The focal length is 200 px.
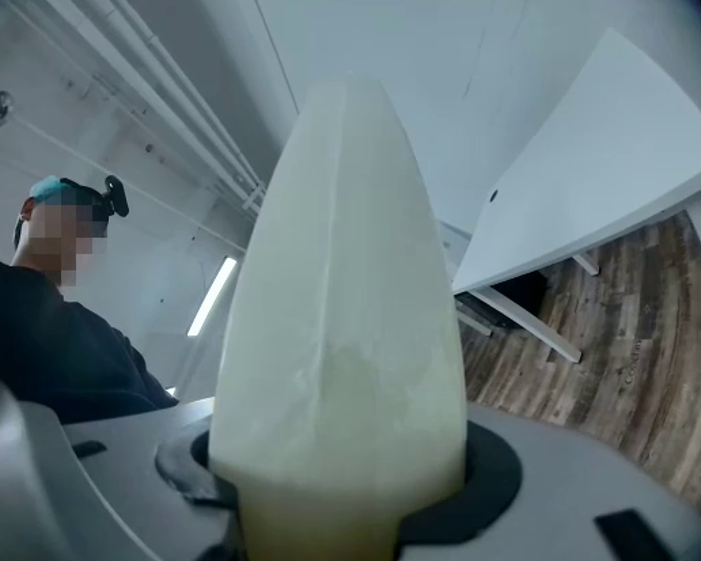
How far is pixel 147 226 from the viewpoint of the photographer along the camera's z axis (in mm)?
1777

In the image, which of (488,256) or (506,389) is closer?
(488,256)

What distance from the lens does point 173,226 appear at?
6.848 ft

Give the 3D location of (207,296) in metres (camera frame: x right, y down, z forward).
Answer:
(-1.784, 0.195, 2.214)

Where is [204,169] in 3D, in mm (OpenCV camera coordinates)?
(-1458, -1160, 1660)

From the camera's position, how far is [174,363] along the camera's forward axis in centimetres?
275.6

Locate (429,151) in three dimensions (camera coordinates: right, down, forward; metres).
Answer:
(0.502, -0.798, 1.138)

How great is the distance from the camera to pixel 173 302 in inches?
96.55

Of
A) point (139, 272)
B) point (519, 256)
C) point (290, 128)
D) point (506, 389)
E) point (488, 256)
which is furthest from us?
point (139, 272)

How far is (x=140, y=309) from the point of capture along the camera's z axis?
199.1 cm

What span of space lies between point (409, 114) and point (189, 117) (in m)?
1.49

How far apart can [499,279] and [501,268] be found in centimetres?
4.4

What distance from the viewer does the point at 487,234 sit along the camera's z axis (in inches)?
28.87

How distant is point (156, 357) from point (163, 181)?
2.74 metres

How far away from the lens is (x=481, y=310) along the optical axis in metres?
1.50

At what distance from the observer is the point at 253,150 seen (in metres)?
2.06

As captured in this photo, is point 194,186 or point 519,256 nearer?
point 519,256

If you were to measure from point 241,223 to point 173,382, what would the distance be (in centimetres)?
324.9

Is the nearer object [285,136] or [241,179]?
[285,136]

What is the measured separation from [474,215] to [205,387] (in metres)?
5.48

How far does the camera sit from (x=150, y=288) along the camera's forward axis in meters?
2.06

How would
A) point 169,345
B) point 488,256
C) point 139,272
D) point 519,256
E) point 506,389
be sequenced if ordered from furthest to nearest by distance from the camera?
1. point 169,345
2. point 139,272
3. point 506,389
4. point 488,256
5. point 519,256

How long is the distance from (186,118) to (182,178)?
1315 mm
